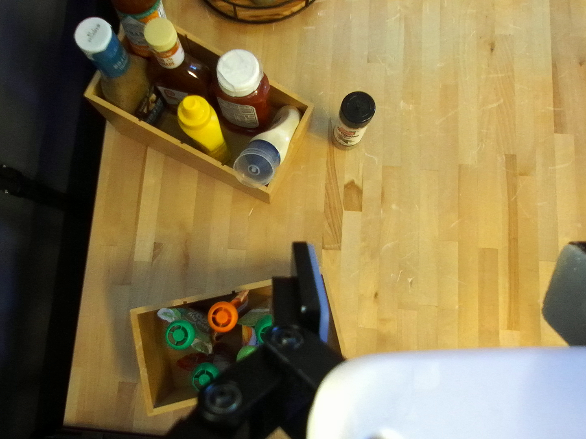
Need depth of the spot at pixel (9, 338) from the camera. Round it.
67 centimetres
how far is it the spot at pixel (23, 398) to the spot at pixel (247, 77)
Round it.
68 centimetres
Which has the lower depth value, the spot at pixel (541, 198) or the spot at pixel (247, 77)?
The spot at pixel (247, 77)
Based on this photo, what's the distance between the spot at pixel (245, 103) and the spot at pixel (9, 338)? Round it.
55 centimetres
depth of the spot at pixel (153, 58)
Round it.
53 centimetres
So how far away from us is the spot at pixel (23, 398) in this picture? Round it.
71 centimetres
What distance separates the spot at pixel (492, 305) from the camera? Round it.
63 centimetres
